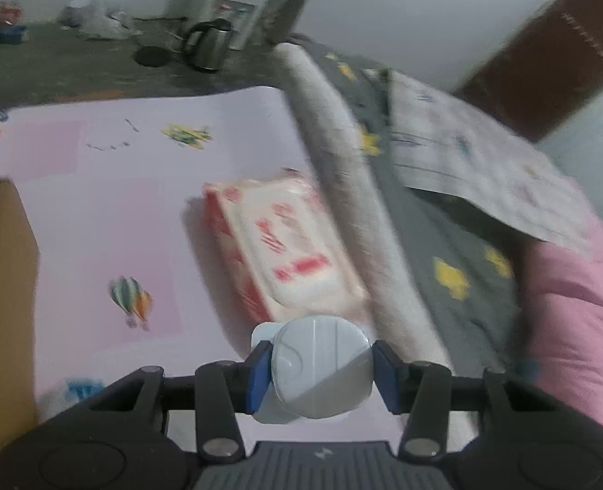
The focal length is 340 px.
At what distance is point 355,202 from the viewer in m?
0.414

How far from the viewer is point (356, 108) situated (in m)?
0.517

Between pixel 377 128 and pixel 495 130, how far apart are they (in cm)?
47.1

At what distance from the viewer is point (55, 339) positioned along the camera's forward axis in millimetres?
236

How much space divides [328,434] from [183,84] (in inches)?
50.04

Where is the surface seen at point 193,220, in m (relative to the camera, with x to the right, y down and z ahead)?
(-0.118, -0.028, 0.362)

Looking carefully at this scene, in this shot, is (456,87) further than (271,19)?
Yes

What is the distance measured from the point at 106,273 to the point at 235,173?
0.662 ft

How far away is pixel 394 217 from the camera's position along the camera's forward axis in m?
0.419

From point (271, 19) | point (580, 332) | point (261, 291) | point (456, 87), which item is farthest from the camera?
point (456, 87)

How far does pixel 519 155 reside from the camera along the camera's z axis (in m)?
0.761

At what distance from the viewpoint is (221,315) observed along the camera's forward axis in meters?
0.323

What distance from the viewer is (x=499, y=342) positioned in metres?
0.461

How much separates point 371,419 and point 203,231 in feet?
0.896

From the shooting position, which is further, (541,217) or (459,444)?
(541,217)

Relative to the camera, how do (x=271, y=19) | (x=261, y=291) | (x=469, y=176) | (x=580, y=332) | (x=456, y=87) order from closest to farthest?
(x=261, y=291), (x=580, y=332), (x=469, y=176), (x=271, y=19), (x=456, y=87)

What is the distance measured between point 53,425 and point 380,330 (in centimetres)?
35.8

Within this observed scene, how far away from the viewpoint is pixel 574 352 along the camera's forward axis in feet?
1.243

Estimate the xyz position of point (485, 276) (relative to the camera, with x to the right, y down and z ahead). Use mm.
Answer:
(309, 50, 515)

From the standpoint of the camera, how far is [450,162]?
0.538m

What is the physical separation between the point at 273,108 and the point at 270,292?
0.309 metres

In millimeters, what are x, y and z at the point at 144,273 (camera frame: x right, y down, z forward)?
(-154, 25, 309)
